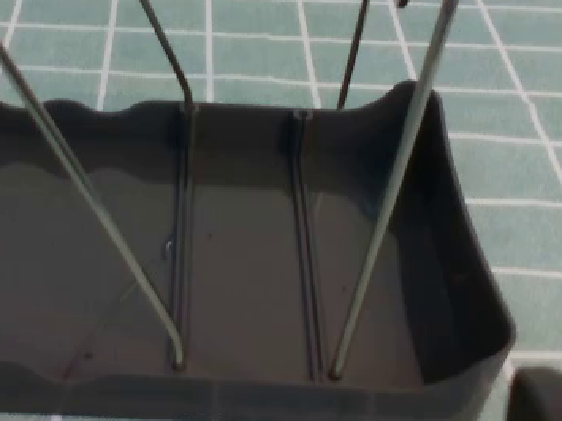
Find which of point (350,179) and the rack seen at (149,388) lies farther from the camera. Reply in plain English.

Between point (350,179) and the rack seen at (149,388), the object deeper in the scene is point (350,179).

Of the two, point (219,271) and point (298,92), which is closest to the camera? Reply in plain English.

Of point (219,271) and point (298,92), the lower depth value goes to point (219,271).

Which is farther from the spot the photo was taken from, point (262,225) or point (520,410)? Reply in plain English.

For point (262,225) versus point (520,410), the deeper object is point (262,225).

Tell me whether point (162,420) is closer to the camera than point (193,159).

Yes

